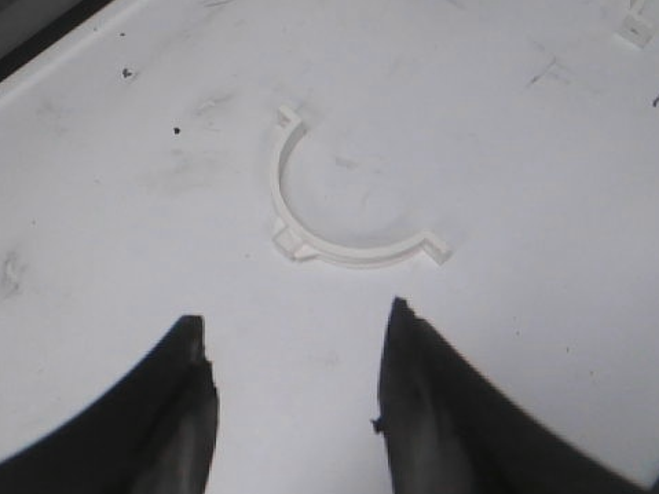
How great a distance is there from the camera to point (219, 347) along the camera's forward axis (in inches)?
16.08

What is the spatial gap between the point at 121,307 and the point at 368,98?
219 millimetres

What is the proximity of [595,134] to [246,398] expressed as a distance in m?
0.287

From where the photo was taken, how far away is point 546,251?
429 millimetres

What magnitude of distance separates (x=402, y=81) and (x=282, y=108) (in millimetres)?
92

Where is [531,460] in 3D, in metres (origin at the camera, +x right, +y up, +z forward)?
(0.022, -0.024, 0.078)

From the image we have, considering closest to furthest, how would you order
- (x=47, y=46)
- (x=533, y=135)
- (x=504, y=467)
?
1. (x=504, y=467)
2. (x=533, y=135)
3. (x=47, y=46)

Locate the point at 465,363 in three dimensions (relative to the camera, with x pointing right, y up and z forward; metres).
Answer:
(0.020, -0.017, 0.102)

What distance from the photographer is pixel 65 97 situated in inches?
18.75

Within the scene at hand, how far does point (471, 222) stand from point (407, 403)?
340 mm

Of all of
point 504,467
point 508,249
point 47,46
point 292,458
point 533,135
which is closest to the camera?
point 504,467

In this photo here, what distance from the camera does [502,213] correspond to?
439mm

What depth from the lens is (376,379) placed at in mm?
400

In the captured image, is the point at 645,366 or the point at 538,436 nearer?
the point at 538,436

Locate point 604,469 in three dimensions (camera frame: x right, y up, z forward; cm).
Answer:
(3.0, -2.4, 7.7)

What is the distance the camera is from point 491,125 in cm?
46.4

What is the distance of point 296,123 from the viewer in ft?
1.462

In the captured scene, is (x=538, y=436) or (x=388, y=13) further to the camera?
(x=388, y=13)

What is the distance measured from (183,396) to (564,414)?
1.107 feet

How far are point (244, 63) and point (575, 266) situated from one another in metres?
0.266

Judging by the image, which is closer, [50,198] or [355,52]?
[50,198]

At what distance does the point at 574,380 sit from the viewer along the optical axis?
1.308 ft

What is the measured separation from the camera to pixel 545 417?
392mm
